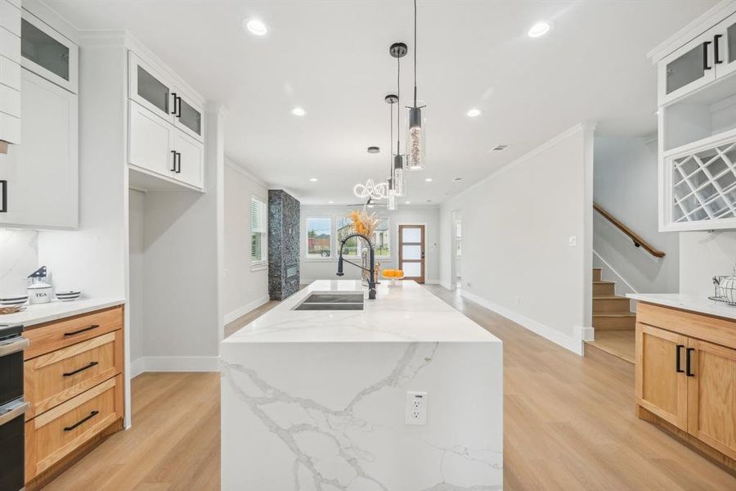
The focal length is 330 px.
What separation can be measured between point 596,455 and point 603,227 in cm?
405

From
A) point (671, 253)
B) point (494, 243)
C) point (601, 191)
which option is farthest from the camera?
point (494, 243)

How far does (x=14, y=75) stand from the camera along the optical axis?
5.23ft

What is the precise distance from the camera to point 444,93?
290 centimetres

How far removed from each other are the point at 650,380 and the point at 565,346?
172 cm

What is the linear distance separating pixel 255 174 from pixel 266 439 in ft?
18.0

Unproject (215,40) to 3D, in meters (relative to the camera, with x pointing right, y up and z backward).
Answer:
(-1.02, 1.37, -2.19)

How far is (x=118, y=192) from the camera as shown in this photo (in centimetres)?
217

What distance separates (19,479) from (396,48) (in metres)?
2.97

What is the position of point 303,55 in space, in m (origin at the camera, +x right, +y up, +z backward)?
(-0.46, 1.36, -2.33)

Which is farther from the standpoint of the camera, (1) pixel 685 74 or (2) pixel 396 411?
(1) pixel 685 74

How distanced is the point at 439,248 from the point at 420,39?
28.1 ft

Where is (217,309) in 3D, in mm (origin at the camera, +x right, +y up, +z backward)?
(-1475, -628, -3197)

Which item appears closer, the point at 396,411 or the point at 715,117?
the point at 396,411

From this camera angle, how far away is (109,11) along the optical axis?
77.0 inches

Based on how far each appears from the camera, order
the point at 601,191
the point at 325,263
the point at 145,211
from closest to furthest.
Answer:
the point at 145,211
the point at 601,191
the point at 325,263

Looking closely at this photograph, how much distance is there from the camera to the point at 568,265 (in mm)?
3883

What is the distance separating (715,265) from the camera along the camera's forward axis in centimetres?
232

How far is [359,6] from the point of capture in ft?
6.10

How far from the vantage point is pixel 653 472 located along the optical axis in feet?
5.80

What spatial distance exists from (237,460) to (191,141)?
2658mm

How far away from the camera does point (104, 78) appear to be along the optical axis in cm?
216

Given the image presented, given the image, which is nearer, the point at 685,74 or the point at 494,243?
the point at 685,74
